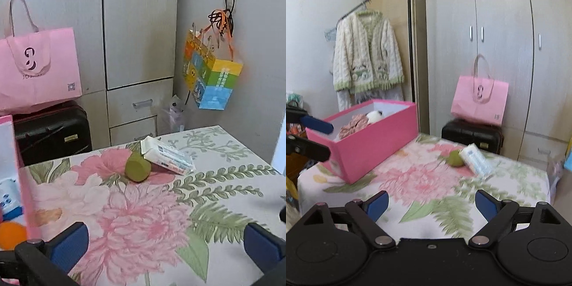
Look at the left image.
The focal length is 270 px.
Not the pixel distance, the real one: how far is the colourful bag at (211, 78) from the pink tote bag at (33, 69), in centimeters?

59.1 cm

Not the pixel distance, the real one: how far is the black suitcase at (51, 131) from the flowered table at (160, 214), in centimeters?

61.7 cm

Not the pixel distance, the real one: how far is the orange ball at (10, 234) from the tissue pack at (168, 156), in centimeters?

25.1 cm

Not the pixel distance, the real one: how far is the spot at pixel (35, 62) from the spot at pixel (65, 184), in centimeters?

60.0 cm

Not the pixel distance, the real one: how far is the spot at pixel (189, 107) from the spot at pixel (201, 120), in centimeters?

11.1 cm

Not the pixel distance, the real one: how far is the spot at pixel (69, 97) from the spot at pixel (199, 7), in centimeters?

63.2 cm

